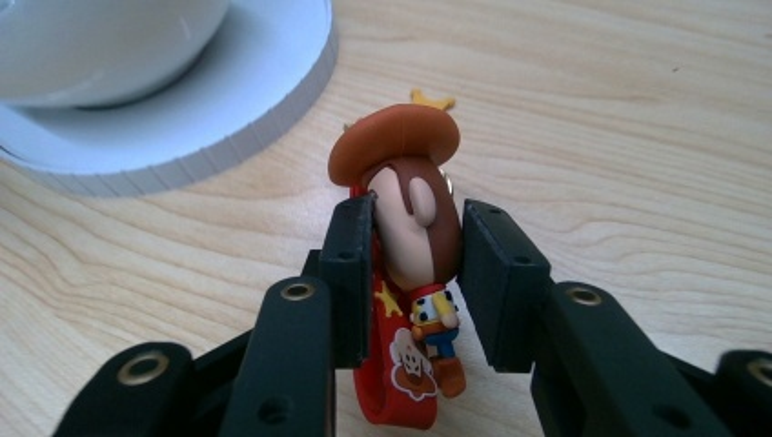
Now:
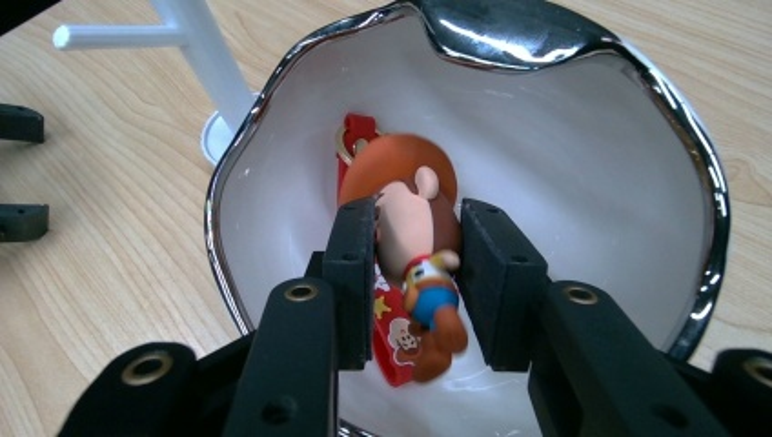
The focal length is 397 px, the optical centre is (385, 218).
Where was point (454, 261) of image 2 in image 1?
moved
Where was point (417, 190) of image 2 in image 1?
moved
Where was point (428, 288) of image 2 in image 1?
moved
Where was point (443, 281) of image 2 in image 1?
moved
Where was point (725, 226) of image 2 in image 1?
moved
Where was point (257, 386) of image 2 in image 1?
on the gripper
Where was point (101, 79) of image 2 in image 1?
out of view
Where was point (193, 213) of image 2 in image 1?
out of view
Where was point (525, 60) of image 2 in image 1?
out of view
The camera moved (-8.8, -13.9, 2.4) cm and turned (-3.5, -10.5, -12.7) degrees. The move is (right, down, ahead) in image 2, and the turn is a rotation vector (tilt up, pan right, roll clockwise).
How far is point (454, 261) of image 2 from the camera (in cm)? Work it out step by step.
In image 1: it moved, so can't triangulate
Depth ≈ 9.5 cm
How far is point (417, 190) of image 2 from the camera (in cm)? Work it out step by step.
In image 1: it moved, so can't triangulate
Depth ≈ 10.6 cm
